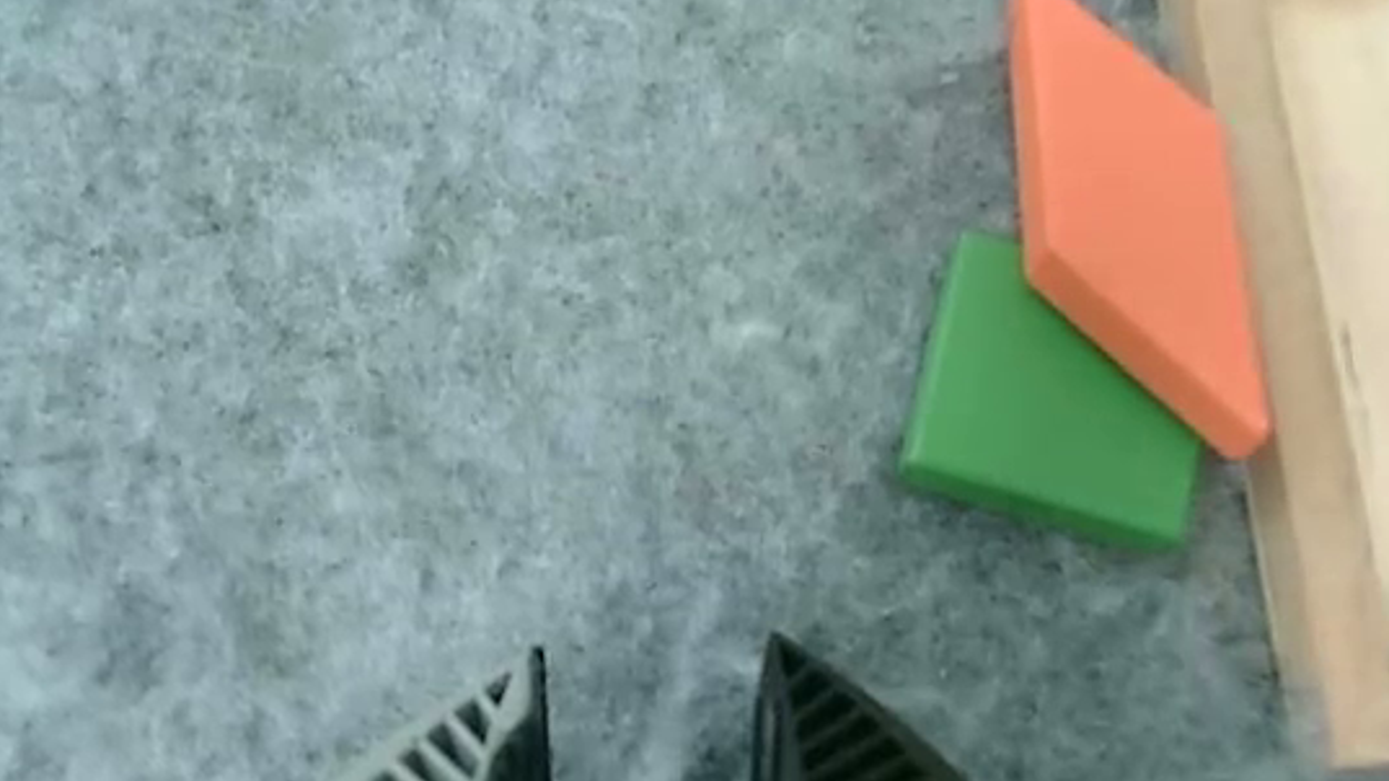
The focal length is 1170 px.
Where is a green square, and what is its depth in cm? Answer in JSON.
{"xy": [1030, 427], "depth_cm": 14.6}
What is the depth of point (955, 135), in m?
0.165
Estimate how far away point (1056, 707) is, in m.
0.149
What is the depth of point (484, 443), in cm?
15.7
